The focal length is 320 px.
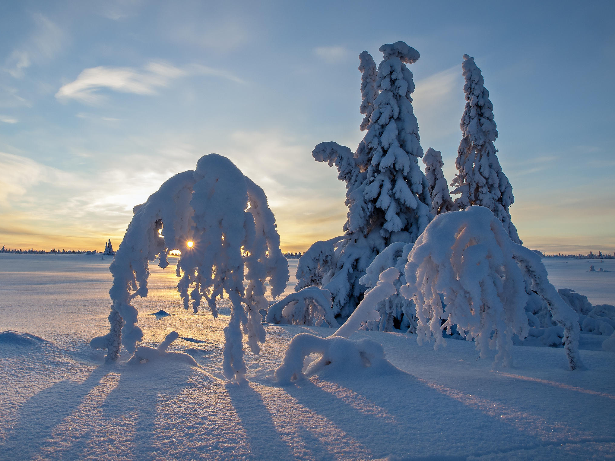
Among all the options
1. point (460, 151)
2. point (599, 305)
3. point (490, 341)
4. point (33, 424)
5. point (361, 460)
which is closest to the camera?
point (361, 460)

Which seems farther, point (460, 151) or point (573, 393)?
point (460, 151)

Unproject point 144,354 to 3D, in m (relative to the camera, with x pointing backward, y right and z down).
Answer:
(-4.21, -2.17, 1.65)

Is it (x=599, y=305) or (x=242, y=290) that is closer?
(x=242, y=290)

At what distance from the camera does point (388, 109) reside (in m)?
11.9

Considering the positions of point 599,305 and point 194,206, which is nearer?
point 194,206

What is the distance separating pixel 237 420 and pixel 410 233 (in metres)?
10.5

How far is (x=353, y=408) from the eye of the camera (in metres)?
2.93

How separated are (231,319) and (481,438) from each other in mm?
2690

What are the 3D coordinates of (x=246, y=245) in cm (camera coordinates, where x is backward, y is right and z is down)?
(-381, -74, 18)

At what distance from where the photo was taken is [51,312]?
8.02 meters

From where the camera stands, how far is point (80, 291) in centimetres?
1362

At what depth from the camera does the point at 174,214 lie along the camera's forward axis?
3.81 meters

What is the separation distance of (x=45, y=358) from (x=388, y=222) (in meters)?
9.94

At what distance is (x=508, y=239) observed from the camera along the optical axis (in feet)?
13.0

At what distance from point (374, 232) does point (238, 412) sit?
33.2 feet

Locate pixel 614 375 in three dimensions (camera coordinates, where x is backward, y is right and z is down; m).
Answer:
(-3.80, 3.70, 1.75)

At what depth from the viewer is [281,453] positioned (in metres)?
2.23

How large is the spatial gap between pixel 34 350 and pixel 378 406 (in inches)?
183

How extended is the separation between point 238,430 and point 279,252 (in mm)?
2164

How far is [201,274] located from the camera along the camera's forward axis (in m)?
3.61

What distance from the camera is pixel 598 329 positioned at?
28.0 ft

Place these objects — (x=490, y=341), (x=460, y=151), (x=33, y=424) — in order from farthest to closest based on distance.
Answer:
(x=460, y=151)
(x=490, y=341)
(x=33, y=424)
